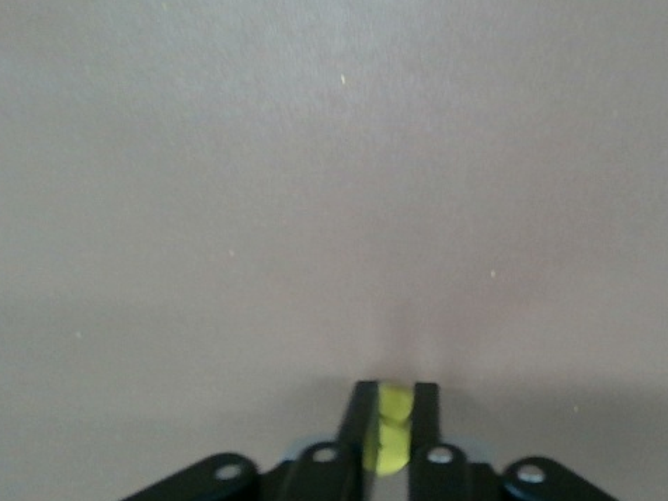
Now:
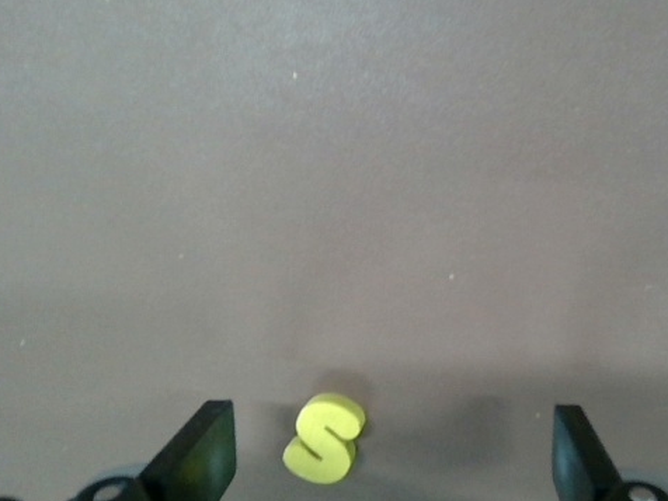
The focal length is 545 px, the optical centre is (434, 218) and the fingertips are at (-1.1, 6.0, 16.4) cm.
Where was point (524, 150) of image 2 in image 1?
[563, 152]
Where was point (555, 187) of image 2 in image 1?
[592, 188]
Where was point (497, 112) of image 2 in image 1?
[538, 115]
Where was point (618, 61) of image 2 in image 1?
[654, 66]
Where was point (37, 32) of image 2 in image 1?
[96, 37]
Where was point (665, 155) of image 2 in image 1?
out of view
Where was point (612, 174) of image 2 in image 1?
[648, 176]
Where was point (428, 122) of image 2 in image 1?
[471, 124]
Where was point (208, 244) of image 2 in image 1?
[259, 242]
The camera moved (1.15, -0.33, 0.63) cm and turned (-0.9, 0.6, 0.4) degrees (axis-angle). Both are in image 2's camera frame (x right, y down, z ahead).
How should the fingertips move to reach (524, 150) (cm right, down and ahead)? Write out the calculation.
Same point in image 1: (563, 152)
Lens distortion: small
With the camera's turn undone = (563, 152) rotated by (0.9, -0.6, -0.4) degrees = (557, 143)
Shift in x = 557 − 524 = 33 px
Pixels from centre = 557 − 434 = 123 px
Depth = (focal length × move right − pixels from centre × move ahead) ÷ shift = (545 × 1.15 − 123 × 0.63) ÷ 33 = (626.75 − 77.49) ÷ 33 = 549.26 ÷ 33 = 16.6 cm
Right of the camera = (x − centre x) × depth ÷ focal length = (524 − 434) × 16.6 ÷ 545 = 2.7 cm
Down from the camera = (y − centre y) × depth ÷ focal length = (150 − 218) × 16.6 ÷ 545 = -2.1 cm
Offset = (right, down, depth) − fingertips = (2.7, -2.1, 16.6) − (-1.1, 6.0, 16.4) = (3.8, -8.1, 0.2) cm
If I closed now, would that point be between the fingertips? no
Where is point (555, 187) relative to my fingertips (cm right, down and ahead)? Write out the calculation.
Same point in image 1: (592, 188)
Lens distortion: small
With the camera's turn undone = (592, 188) rotated by (0.9, -0.6, -0.4) degrees = (586, 178)
Shift in x = 586 − 555 = 31 px
Pixels from centre = 586 − 434 = 152 px
Depth = (focal length × move right − pixels from centre × move ahead) ÷ shift = (545 × 1.15 − 152 × 0.63) ÷ 31 = (626.75 − 95.76) ÷ 31 = 530.99 ÷ 31 = 17.1 cm
Right of the camera = (x − centre x) × depth ÷ focal length = (555 − 434) × 17.1 ÷ 545 = 3.8 cm
Down from the camera = (y − centre y) × depth ÷ focal length = (187 − 218) × 17.1 ÷ 545 = -1.0 cm
Offset = (right, down, depth) − fingertips = (3.8, -1.0, 17.1) − (-1.1, 6.0, 16.4) = (4.9, -7.0, 0.7) cm
If I closed now, would that point be between the fingertips? no
